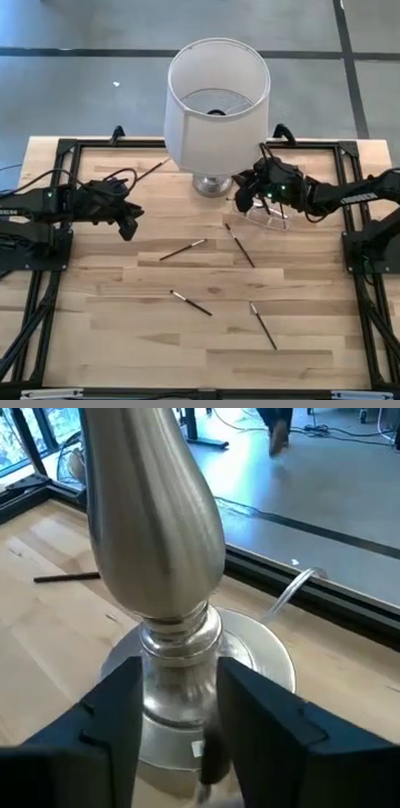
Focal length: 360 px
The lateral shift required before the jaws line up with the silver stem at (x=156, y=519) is 0.9 centimeters to the left.
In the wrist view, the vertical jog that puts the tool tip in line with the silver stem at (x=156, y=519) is 4.0 centimeters up.
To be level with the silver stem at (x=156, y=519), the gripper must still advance 4.3 centimeters.
